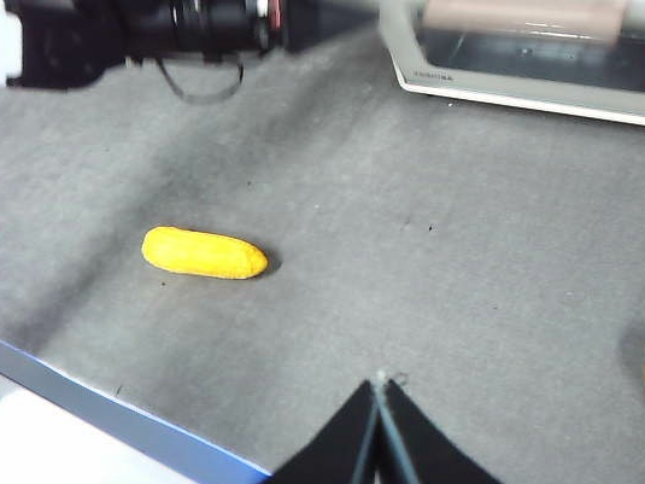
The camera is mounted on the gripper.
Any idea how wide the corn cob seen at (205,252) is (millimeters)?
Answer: I'd put it at 41 mm.
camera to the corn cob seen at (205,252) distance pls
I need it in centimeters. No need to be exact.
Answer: About 52 cm from the camera.
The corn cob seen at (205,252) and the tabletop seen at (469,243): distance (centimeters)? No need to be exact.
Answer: Just about 25 cm.
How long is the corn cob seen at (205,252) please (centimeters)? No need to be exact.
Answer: 13 cm.
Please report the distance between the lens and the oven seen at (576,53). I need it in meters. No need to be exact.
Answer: 0.45 m, roughly.
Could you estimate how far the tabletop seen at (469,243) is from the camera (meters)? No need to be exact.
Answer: About 0.50 m.
